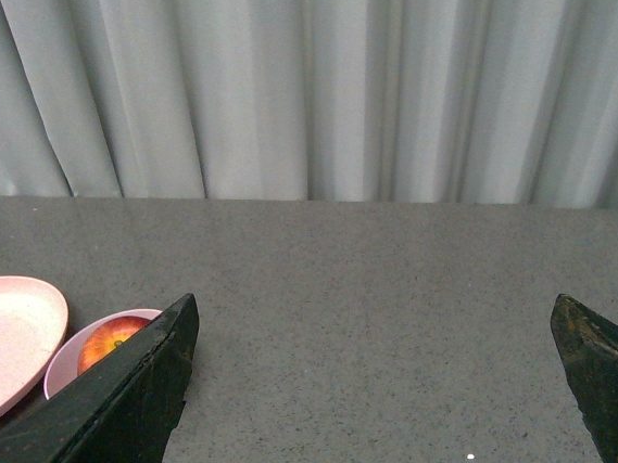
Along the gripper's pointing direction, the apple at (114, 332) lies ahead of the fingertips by 20.4 centimetres.
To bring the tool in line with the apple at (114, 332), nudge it left.
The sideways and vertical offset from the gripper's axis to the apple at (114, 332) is 20.4 centimetres left and 22.3 centimetres down.
